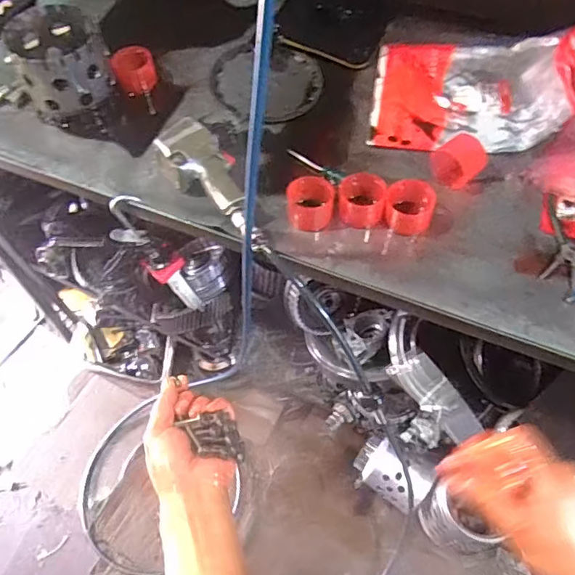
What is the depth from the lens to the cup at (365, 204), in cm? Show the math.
Opposite edges: (362, 172), (362, 229)
True size parallel to the image plane ≈ 8.3 cm
Apparent size = 229 − 172 = 57 px
Focal length ≈ 530 px
Distance = focal length × true size ÷ apparent size = 530 × 8.3 ÷ 57 = 77.2 cm
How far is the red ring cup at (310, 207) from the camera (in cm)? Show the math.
Opposite edges: (310, 175), (310, 232)
True size parallel to the image plane ≈ 8.2 cm
Apparent size = 232 − 175 = 57 px
Distance = focal length × true size ÷ apparent size = 530 × 8.2 ÷ 57 = 76.2 cm
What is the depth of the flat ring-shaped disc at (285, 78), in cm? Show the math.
Opposite edges: (209, 82), (324, 82)
True size parallel to the image plane ≈ 20.3 cm
Apparent size = 324 − 209 = 115 px
Distance = focal length × true size ÷ apparent size = 530 × 20.3 ÷ 115 = 93.6 cm
